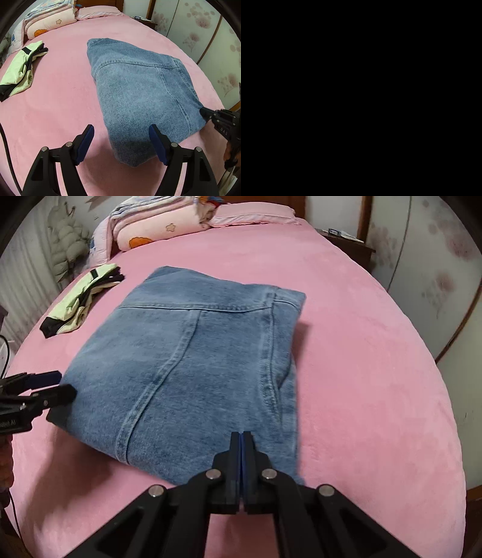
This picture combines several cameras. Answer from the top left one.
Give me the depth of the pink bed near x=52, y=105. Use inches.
7.0 in.
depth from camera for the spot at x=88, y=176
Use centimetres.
11.5 cm.
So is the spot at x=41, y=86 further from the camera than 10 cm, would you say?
Yes.
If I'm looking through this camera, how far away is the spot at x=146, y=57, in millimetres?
220 mm.
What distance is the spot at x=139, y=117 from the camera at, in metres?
0.117 m.
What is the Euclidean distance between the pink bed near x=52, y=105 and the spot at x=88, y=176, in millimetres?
172 mm.
